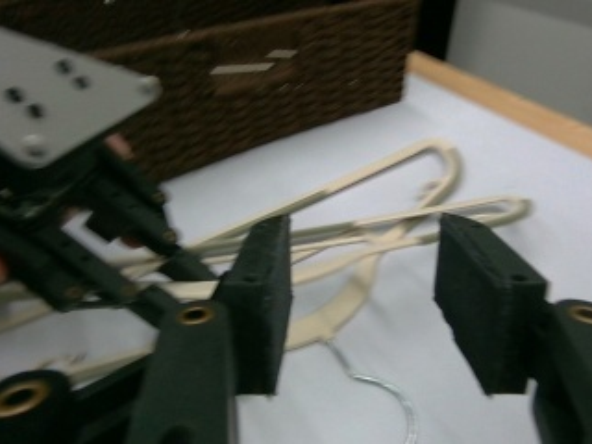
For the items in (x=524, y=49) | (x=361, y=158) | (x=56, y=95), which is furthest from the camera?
(x=524, y=49)

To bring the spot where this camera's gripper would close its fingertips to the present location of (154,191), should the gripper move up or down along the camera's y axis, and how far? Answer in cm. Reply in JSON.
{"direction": "up", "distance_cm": 2.5}

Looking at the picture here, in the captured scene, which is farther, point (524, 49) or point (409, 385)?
point (524, 49)

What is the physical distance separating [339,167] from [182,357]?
336mm

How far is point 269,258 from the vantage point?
85 mm

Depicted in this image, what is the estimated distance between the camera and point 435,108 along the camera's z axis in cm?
45.6

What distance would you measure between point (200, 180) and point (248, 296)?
0.326 m

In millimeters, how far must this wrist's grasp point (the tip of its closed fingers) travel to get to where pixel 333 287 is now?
173

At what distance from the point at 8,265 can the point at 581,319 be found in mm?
195

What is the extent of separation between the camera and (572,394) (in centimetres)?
5.6

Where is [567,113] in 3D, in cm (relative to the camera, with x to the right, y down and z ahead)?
(94.7, -37.9, 131.9)

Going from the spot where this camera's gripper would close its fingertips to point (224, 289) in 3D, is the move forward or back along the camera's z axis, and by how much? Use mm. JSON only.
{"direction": "back", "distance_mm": 35}

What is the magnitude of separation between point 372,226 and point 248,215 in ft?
0.343

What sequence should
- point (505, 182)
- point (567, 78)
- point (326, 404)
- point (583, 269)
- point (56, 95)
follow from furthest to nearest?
1. point (567, 78)
2. point (505, 182)
3. point (583, 269)
4. point (326, 404)
5. point (56, 95)

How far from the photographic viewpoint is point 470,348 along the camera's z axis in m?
0.084

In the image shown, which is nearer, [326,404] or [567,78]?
[326,404]

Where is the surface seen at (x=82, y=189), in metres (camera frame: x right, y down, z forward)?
(-0.103, -0.016, 0.202)

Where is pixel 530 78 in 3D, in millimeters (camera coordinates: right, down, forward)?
(848, -521, 1382)

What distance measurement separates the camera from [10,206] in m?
0.171

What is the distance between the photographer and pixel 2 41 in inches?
5.79

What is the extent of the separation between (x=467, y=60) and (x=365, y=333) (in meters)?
1.636

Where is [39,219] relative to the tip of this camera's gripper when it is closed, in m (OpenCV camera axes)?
(-0.125, -0.010, 0.066)

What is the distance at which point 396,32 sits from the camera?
1.355 ft

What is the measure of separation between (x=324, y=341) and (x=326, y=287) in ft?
0.144

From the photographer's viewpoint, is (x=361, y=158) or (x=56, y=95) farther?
(x=361, y=158)

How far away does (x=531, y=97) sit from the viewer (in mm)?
1400

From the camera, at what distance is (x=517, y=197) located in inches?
12.33
